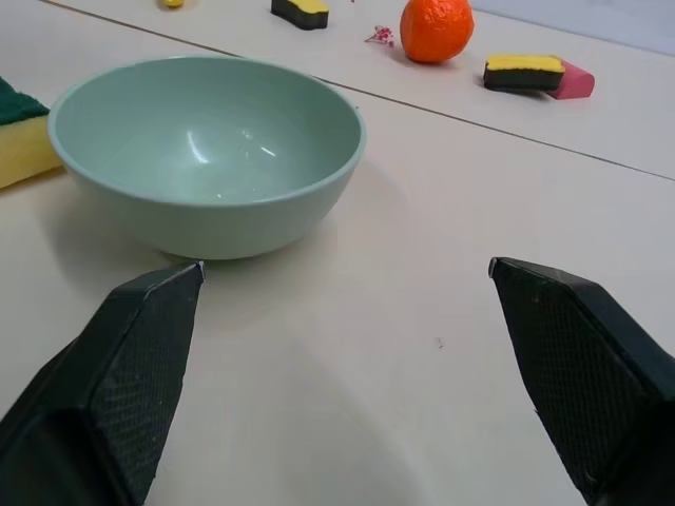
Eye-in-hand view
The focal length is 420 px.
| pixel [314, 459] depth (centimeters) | 14.2 |
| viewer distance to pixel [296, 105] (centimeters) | 23.0 |
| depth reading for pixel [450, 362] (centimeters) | 17.1 |
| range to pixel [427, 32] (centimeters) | 39.9 |
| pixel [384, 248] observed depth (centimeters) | 22.1 |
